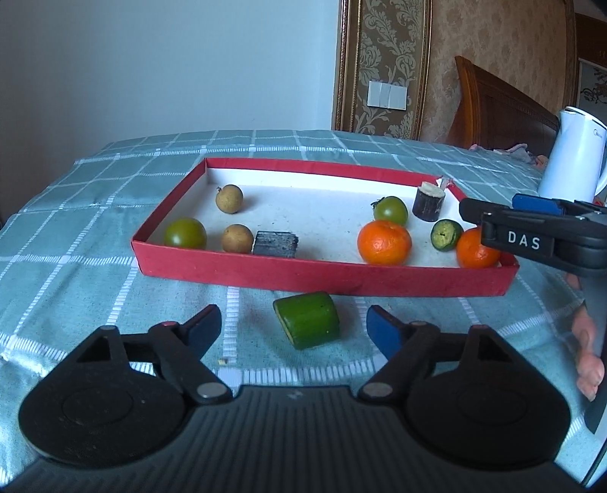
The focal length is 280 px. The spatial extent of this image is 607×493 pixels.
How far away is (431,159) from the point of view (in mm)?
526

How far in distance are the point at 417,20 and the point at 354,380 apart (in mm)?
1129

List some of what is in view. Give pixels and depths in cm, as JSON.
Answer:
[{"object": "tray", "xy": [326, 275], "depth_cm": 18.6}]

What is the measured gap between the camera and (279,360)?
15.5cm

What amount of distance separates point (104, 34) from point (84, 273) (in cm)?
77.8

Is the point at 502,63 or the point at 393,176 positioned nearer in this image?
the point at 393,176

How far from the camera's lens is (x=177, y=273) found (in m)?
0.197

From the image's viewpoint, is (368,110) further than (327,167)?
Yes

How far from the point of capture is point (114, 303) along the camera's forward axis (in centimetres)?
17.8

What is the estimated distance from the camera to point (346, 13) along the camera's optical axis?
2.106 ft

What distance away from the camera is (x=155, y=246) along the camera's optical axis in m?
0.180

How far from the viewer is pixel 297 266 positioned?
18.1cm

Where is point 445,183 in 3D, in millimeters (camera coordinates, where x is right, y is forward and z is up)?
(201, 334, 75)

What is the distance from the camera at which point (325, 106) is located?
84.4 cm

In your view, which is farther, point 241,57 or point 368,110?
point 368,110

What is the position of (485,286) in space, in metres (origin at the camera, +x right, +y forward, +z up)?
(0.156, 0.191, -0.038)

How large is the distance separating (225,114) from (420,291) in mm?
790

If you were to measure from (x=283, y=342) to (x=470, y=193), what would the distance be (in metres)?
0.403
